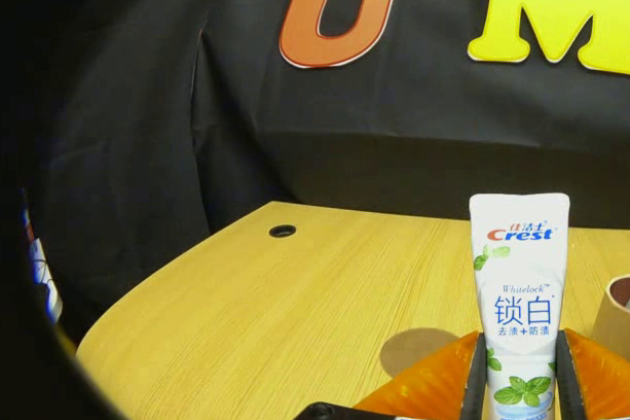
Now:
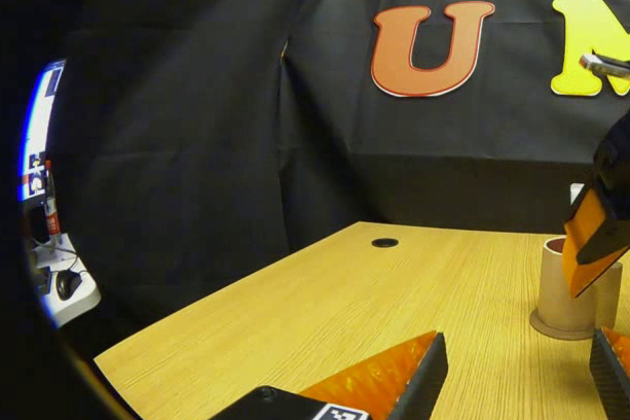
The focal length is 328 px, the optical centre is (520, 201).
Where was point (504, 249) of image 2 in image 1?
[404, 238]
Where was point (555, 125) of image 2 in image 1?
[469, 96]
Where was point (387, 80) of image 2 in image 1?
[293, 51]
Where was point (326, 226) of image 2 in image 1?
[241, 208]
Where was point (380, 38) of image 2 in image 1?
[292, 6]
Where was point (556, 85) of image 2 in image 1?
[474, 50]
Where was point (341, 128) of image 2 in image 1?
[250, 105]
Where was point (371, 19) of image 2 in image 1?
out of view
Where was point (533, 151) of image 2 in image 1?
[441, 128]
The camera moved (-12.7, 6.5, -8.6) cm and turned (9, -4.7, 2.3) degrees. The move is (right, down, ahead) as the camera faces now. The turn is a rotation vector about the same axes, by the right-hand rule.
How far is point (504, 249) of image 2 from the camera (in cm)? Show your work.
Same point in image 1: (404, 238)
Lens distortion: too large to triangulate
Depth by eye ≈ 61.1 cm
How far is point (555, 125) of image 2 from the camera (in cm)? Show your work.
Same point in image 1: (469, 96)
Lens distortion: too large to triangulate
Depth by eye ≈ 67.6 cm
